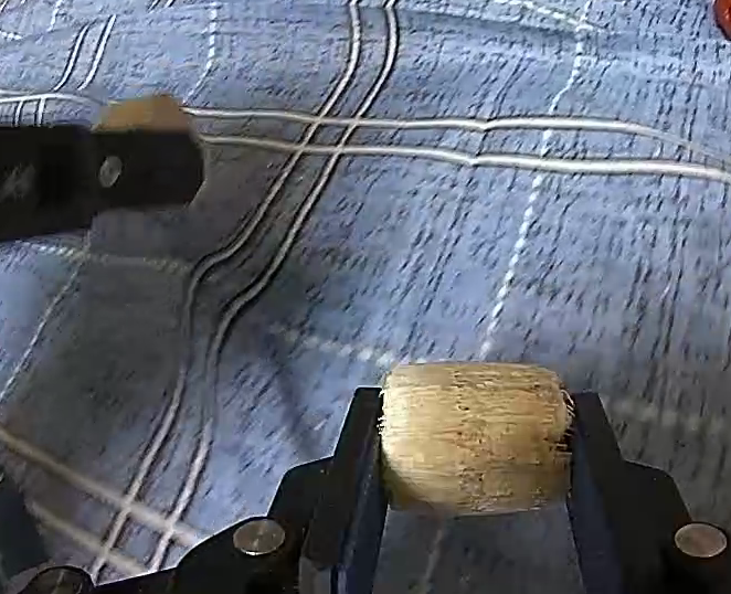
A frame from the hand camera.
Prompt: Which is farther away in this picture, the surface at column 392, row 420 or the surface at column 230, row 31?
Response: The surface at column 230, row 31.

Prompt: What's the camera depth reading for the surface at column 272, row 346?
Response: Approximately 7.3 in.

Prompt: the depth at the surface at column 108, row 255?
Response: Approximately 8.9 in.

